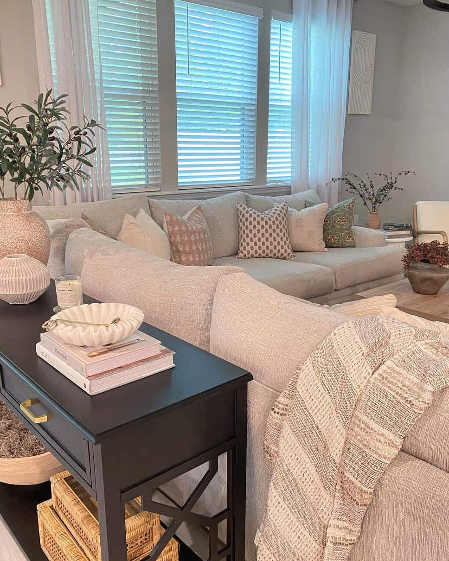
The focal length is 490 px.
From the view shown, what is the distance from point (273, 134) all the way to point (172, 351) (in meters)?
3.81

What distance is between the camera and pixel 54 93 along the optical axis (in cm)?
327

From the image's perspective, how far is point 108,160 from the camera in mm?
3540

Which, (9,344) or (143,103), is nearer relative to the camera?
(9,344)

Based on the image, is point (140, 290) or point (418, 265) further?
point (418, 265)

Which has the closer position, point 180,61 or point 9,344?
point 9,344

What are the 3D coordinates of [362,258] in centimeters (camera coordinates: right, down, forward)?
(110, -17, 389)

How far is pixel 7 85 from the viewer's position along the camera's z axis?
3.16m

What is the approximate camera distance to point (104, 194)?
3.56 metres

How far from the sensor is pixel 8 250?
6.20 feet

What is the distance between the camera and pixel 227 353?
132 centimetres

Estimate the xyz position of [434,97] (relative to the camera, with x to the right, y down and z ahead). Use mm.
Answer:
(2271, -1985, 5308)

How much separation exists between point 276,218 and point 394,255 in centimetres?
108

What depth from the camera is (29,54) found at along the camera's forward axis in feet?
10.5

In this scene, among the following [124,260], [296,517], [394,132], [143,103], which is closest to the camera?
[296,517]

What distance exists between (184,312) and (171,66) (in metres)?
2.99

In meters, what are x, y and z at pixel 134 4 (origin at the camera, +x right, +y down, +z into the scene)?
(-0.65, -2.01, 3.57)

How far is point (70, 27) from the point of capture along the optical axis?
322cm

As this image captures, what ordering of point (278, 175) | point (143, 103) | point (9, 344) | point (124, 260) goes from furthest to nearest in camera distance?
1. point (278, 175)
2. point (143, 103)
3. point (124, 260)
4. point (9, 344)

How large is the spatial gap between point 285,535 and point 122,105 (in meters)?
3.36

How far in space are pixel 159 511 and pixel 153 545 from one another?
335 mm

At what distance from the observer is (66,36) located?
321cm

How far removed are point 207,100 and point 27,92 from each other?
1.49 metres
